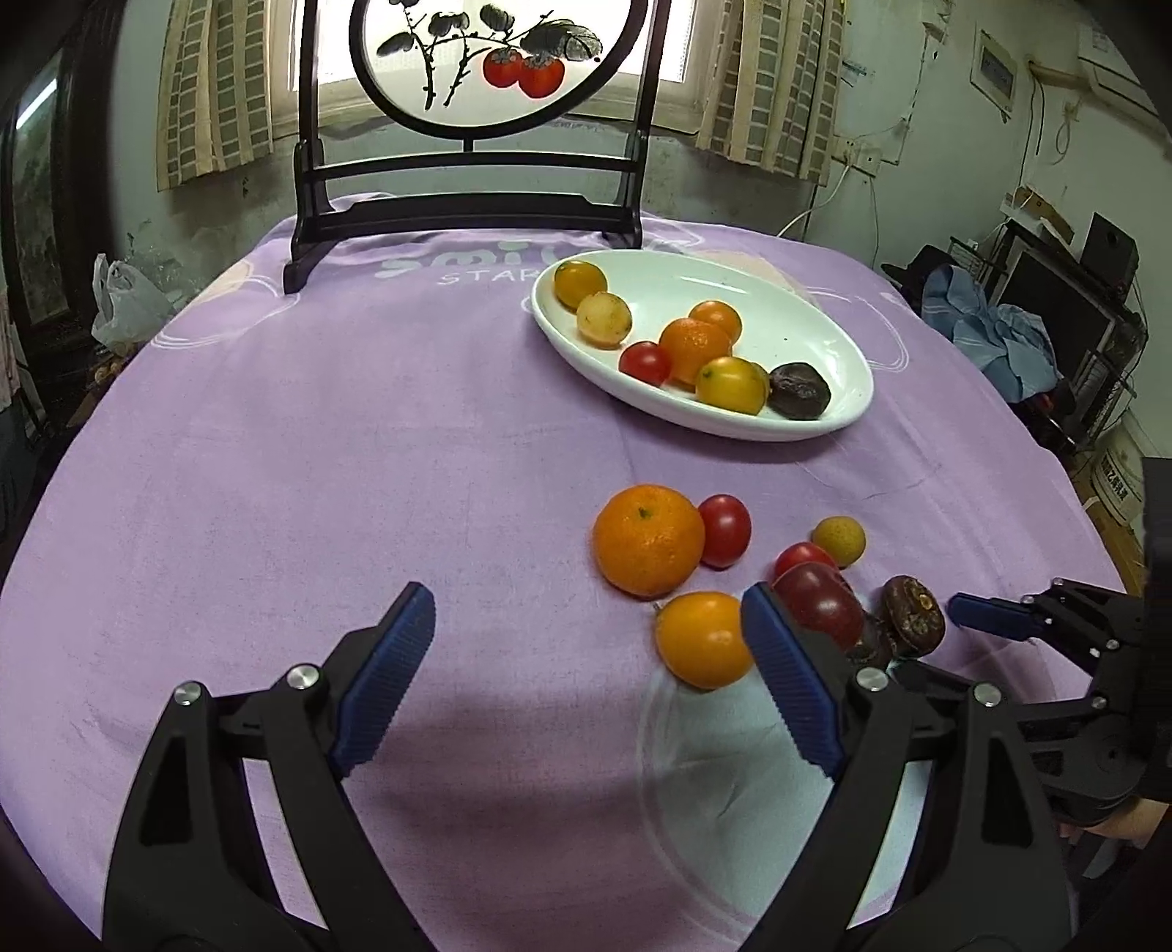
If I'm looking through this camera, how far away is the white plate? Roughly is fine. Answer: 0.37m
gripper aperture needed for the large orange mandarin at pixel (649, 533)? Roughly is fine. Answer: 0.04m
